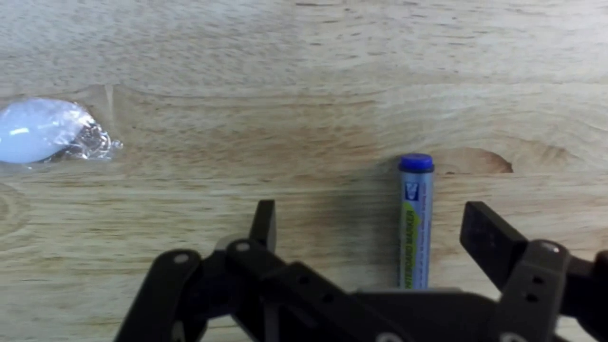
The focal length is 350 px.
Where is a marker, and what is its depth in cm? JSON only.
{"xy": [417, 228], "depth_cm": 19.1}
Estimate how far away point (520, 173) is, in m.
0.206
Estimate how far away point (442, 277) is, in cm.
22.2
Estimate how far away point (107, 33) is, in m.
0.174
